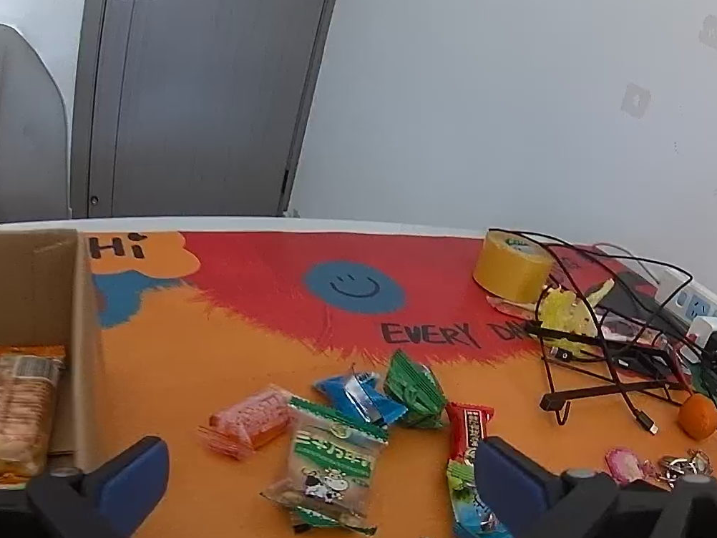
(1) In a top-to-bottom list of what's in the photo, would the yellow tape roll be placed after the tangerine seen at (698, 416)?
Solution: no
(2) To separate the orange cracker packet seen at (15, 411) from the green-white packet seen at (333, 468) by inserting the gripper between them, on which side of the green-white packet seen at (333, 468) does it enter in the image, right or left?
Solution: left
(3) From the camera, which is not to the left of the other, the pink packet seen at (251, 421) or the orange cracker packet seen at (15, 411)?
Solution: the pink packet
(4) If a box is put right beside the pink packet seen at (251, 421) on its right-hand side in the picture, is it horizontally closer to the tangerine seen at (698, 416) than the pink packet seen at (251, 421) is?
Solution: yes
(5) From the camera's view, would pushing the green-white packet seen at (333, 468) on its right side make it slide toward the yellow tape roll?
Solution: no
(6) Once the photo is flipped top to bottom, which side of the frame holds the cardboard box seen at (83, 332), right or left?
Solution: left
